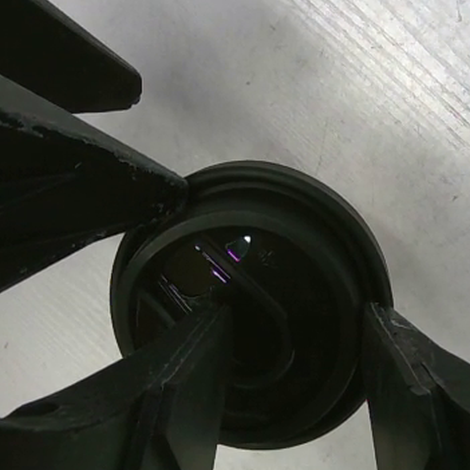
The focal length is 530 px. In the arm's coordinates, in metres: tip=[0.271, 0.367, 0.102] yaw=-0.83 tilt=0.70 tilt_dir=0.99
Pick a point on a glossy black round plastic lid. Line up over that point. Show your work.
Glossy black round plastic lid: at (268, 244)
Spot straight below the gripper: (286, 294)
Gap right in the picture: about -0.004 m
Gap up in the picture: about 0.015 m
Picture right, in the arm's axes = (cos(yaw), sin(yaw)) = (cos(-0.83), sin(-0.83)) = (0.675, -0.738)
Picture up, in the arm's axes = (-sin(yaw), cos(yaw)) = (0.738, 0.675)
Move = gap right * picture right + gap up * picture up = -0.004 * (0.675, -0.738) + 0.015 * (0.738, 0.675) = (0.008, 0.013) m
Target = tip + move = (0.271, 0.367) + (0.008, 0.013) = (0.279, 0.380) m
Distance to move = sqrt(0.008^2 + 0.013^2) = 0.015 m
Already lined up (within 0.02 m)? 0.015 < 0.02, so yes
